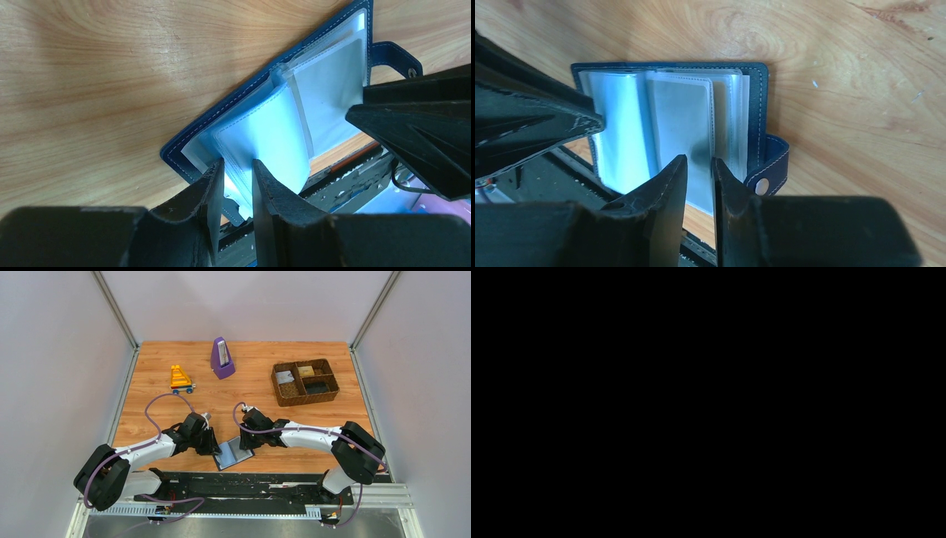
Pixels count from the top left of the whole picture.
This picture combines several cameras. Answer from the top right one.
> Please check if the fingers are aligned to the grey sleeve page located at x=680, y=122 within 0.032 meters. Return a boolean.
true
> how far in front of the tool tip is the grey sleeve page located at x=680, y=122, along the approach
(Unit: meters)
0.024 meters
